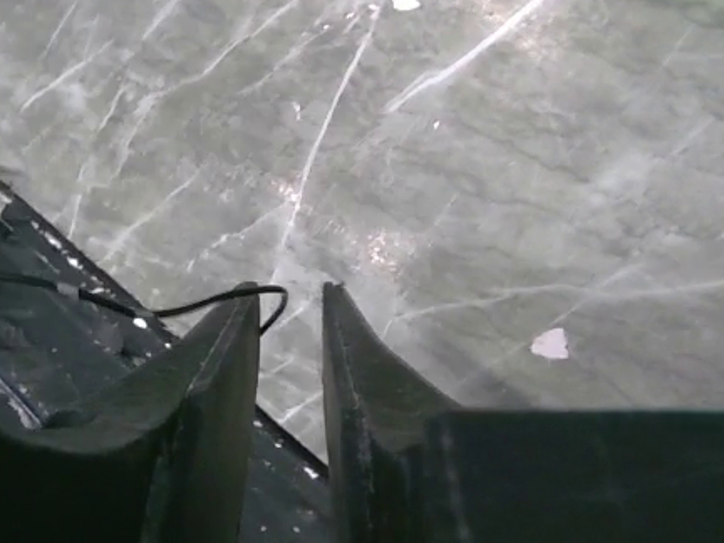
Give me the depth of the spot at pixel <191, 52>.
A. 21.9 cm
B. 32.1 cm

A. 21.9 cm

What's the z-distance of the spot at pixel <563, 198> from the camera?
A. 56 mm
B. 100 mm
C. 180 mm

C. 180 mm

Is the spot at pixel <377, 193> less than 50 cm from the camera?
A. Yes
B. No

A. Yes

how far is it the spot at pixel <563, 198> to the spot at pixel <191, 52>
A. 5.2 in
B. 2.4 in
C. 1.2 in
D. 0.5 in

A. 5.2 in

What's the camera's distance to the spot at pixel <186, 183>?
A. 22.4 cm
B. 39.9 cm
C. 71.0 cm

A. 22.4 cm

